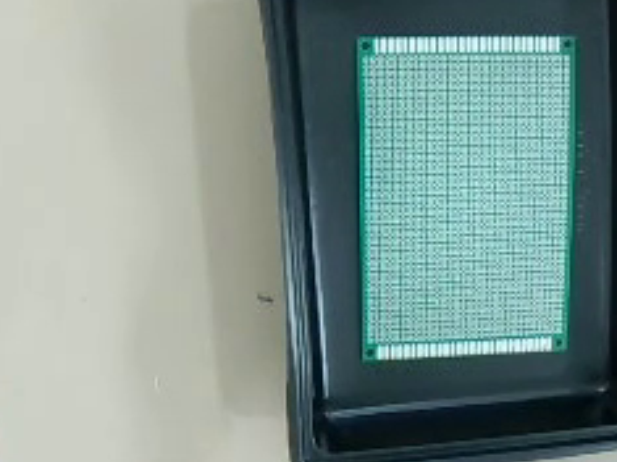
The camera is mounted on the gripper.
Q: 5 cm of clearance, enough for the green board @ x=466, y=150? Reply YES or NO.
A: NO
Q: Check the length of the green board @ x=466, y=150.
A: 12 cm, roughly.
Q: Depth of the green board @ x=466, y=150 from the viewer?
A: Somewhere near 33 cm.
